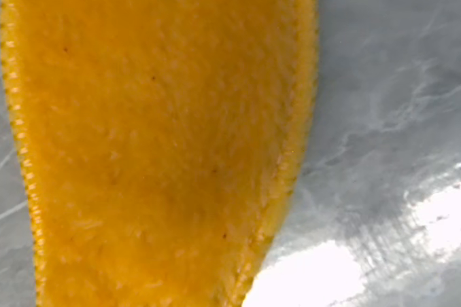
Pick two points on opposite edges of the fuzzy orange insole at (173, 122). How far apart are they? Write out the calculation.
Actual size: about 8.1 cm
Endpoints: (12, 122), (308, 122)
Size in pixels = 308 - 12 = 296 px
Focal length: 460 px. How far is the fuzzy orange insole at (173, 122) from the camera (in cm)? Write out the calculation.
Distance from the camera = focal length * actual size / size in pixels = 460 * 8.1 / 296 = 12.6 cm
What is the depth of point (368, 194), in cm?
12.4
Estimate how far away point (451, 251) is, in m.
0.124
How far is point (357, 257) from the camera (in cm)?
12.8
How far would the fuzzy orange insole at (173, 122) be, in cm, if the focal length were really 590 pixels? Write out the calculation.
Distance from the camera = focal length * actual size / size in pixels = 590 * 8.1 / 296 = 16.1 cm
